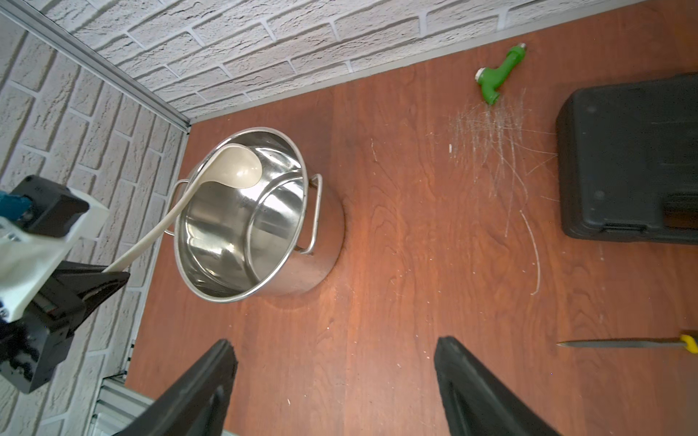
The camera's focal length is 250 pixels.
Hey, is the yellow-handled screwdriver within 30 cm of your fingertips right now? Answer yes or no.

no

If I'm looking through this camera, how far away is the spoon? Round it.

46 cm

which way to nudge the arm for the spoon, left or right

left

